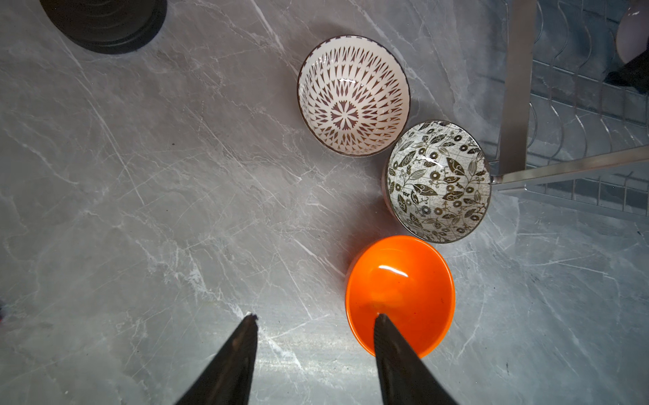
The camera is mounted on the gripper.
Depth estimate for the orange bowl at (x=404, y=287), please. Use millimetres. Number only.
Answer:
253
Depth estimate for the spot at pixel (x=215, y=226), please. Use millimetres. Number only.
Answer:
249
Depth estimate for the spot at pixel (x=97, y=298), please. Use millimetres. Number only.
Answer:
229
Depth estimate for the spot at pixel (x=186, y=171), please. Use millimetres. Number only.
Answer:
248
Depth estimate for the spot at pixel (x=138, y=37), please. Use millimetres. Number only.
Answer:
239
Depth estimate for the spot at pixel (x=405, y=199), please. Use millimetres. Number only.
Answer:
272
